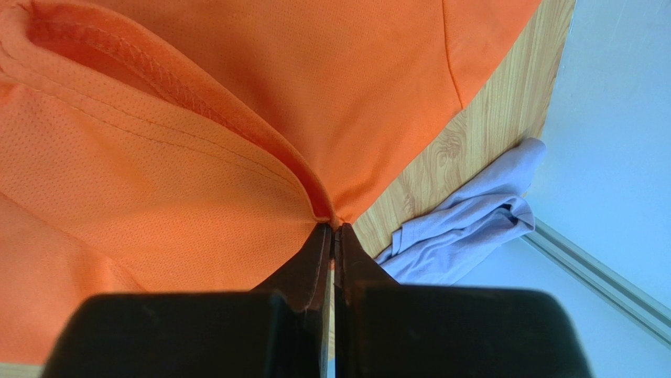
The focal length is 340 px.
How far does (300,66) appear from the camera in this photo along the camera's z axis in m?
0.175

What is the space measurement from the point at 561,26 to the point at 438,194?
182 mm

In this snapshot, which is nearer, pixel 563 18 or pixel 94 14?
pixel 94 14

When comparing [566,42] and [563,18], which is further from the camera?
[566,42]

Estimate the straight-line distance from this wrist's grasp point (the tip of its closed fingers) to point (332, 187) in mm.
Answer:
92

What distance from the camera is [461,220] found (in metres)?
0.359

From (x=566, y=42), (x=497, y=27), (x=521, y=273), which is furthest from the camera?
(x=521, y=273)

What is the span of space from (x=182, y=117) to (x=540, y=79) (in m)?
0.335

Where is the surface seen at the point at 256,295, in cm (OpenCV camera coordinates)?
(-0.7, 1.1, 3.4)

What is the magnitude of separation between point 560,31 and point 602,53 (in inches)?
1.54

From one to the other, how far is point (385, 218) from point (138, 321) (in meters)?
0.296

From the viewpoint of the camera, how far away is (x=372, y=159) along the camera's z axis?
0.807 ft

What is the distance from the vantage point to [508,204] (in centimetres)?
37.8

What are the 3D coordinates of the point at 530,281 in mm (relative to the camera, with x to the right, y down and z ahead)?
(305, 143, 512)

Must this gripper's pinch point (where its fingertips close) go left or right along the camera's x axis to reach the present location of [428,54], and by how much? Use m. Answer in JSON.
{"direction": "right", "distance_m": 0.064}

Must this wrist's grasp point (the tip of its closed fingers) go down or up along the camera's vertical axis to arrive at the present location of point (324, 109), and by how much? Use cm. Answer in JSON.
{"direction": "up", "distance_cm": 6.3}

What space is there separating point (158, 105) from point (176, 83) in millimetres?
14

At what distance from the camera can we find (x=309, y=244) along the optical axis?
11.1cm

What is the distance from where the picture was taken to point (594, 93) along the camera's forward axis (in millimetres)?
320

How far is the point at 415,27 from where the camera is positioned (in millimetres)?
200

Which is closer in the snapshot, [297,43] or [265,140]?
[265,140]

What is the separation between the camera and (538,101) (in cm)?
35.3

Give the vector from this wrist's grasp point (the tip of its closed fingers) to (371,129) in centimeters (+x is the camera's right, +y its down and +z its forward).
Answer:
(2.8, -5.7, 8.0)

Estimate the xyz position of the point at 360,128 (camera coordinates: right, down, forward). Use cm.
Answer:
(2.0, -3.9, 22.4)

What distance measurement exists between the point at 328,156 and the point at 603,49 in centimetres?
26.4

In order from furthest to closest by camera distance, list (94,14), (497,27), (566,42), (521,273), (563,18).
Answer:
(521,273)
(566,42)
(563,18)
(497,27)
(94,14)

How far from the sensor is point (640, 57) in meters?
0.268
